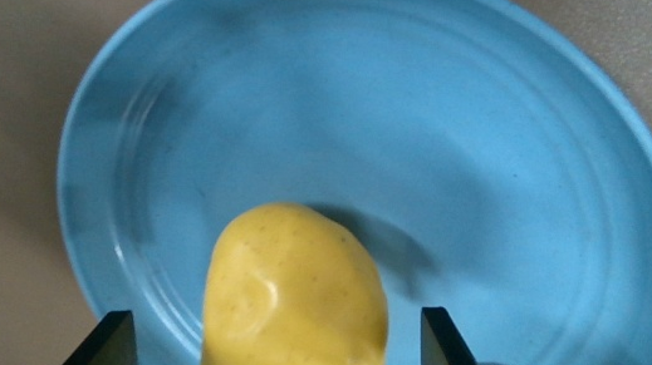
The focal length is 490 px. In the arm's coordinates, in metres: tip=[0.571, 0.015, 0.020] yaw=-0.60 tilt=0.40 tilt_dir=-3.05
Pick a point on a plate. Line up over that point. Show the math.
Plate: pixel (471, 156)
Where the gripper would land: (278, 320)
Gap right in the image ≈ 0.056 m
Gap up in the image ≈ 0.056 m
Image right, in the arm's axes = (cos(yaw), sin(yaw)) = (cos(-0.60), sin(-0.60)) = (0.825, -0.565)
Image up, in the arm's axes = (-sin(yaw), cos(yaw)) = (0.565, 0.825)
Move = gap right * image right + gap up * image up = 0.056 * (0.825, -0.565) + 0.056 * (0.565, 0.825) = (0.078, 0.015) m
New position = tip + move = (0.571, 0.015) + (0.078, 0.015) = (0.649, 0.030) m
Distance to move = sqrt(0.078^2 + 0.015^2) = 0.079 m
Lined up before the move (within 0.02 m)? 0.079 >= 0.02, so no
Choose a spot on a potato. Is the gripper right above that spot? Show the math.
Potato: pixel (297, 322)
Where the gripper would land: (278, 320)
Gap right in the image ≈ 0.014 m
Gap up in the image ≈ 0.019 m
Image right, in the arm's axes = (cos(yaw), sin(yaw)) = (cos(-0.60), sin(-0.60)) = (0.825, -0.565)
Image up, in the arm's axes = (-sin(yaw), cos(yaw)) = (0.565, 0.825)
Move = gap right * image right + gap up * image up = 0.014 * (0.825, -0.565) + 0.019 * (0.565, 0.825) = (0.022, 0.008) m
New position = tip + move = (0.571, 0.015) + (0.022, 0.008) = (0.593, 0.023) m
Distance to move = sqrt(0.022^2 + 0.008^2) = 0.023 m
Lined up (within 0.02 m)? 0.023 >= 0.02, so no
